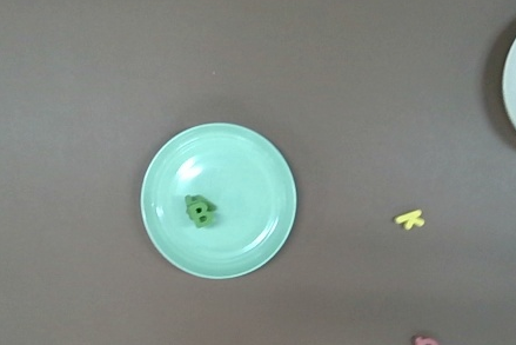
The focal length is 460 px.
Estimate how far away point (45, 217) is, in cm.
61.7
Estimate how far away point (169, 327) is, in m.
0.64
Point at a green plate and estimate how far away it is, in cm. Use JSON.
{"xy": [221, 163], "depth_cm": 60.2}
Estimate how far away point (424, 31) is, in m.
0.58
